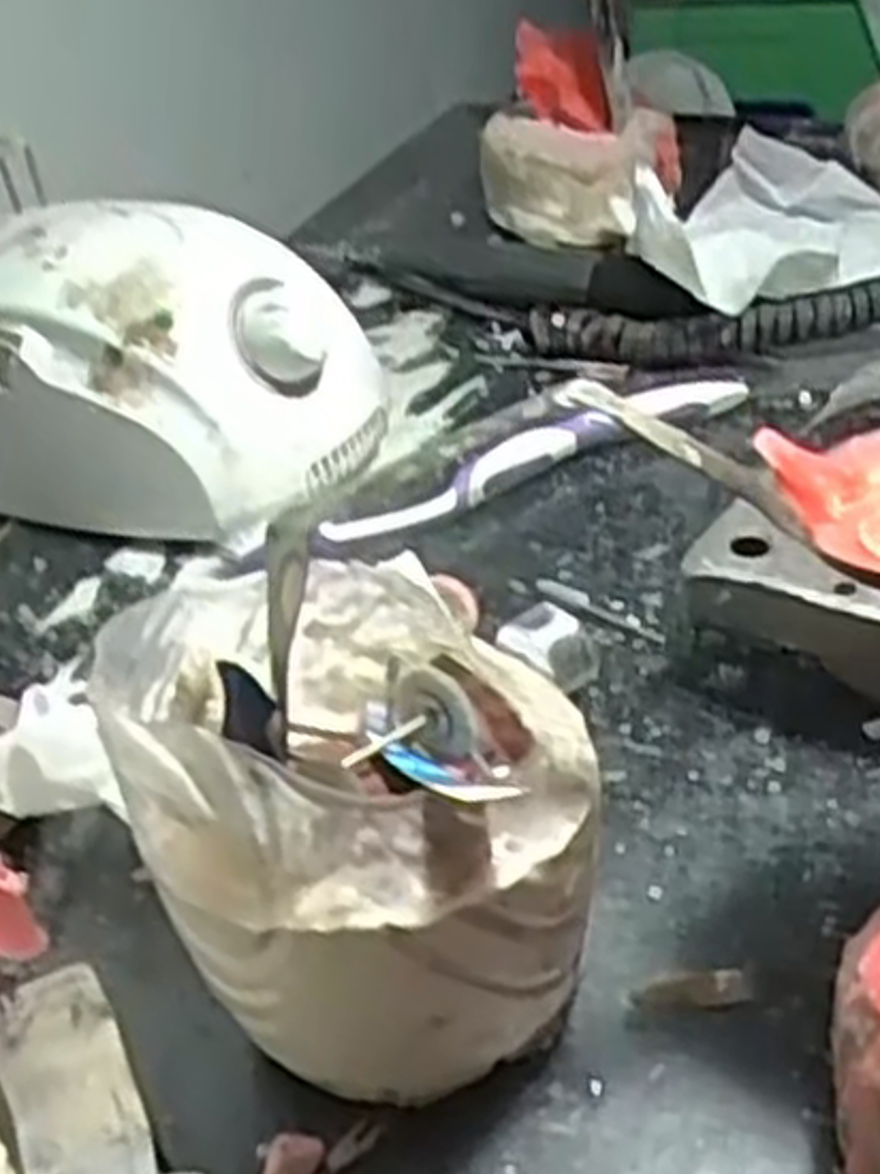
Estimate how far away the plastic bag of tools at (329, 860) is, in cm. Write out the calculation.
Opposite edges: (343, 562), (347, 1100)
Actual span ≈ 10.9 cm
Span in pixels = √((347 − 343)² + (1100 − 562)²) = 538 px
Focal length ≈ 1530 px
Distance from the camera = focal length × actual span / span in pixels = 1530 × 10.9 / 538 = 31.0 cm
